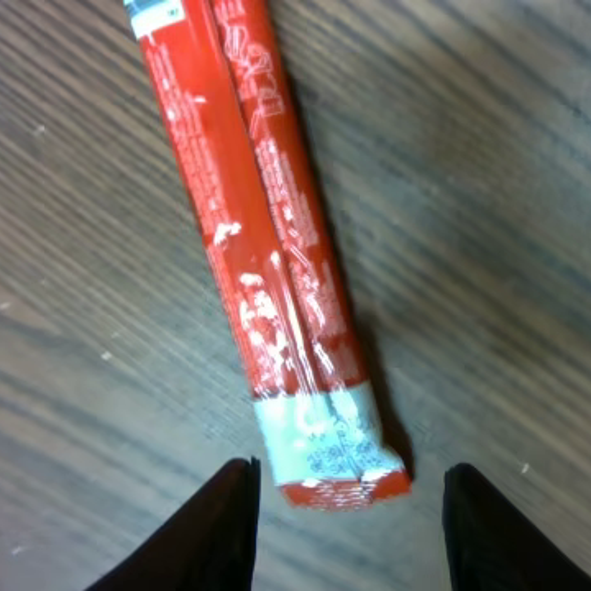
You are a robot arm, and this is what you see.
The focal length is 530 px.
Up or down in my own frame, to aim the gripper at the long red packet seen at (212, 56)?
up
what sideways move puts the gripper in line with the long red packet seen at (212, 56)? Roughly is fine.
left by 3 centimetres
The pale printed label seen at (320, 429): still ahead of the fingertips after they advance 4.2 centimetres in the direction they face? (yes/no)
no
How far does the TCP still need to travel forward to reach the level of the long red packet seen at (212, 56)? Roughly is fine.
~4 centimetres
